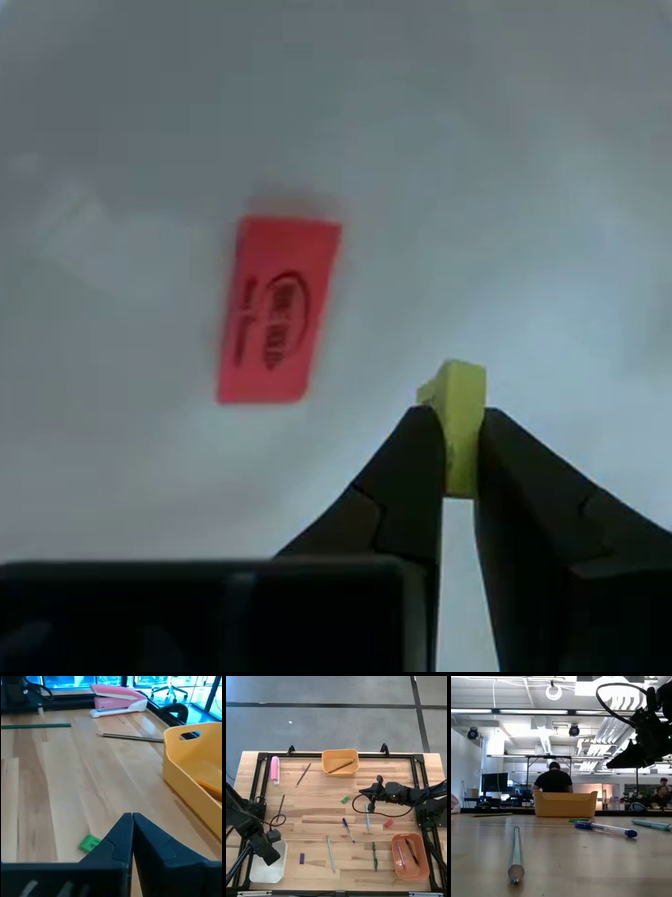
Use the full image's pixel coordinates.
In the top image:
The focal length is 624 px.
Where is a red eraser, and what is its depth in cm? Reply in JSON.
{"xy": [277, 309], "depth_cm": 14.3}
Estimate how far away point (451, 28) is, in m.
0.128
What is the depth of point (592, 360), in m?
0.203
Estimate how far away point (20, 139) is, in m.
0.108
